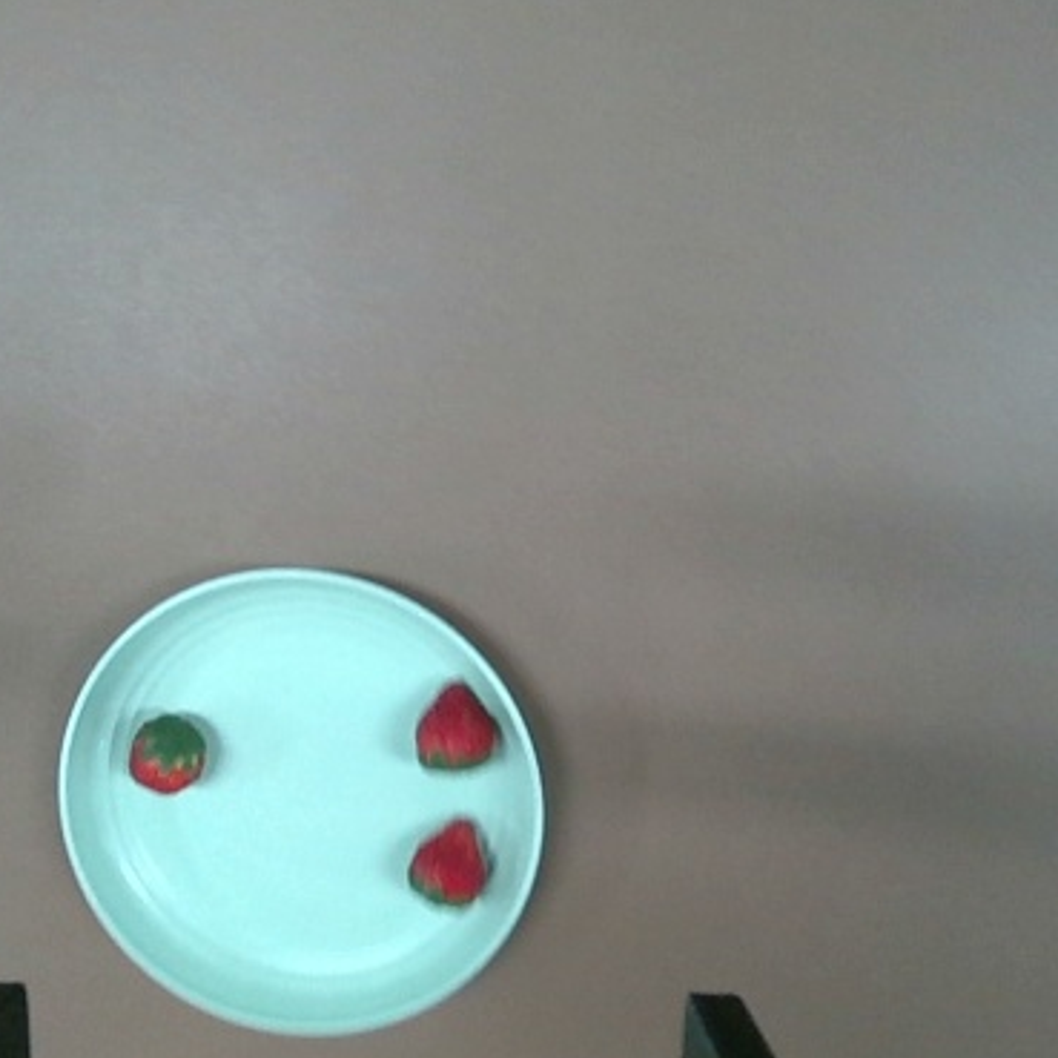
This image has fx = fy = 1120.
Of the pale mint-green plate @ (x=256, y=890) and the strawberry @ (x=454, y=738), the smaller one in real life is the strawberry.
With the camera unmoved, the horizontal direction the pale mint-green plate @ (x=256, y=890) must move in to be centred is right.
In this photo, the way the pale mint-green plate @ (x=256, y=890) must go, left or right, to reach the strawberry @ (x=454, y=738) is right.
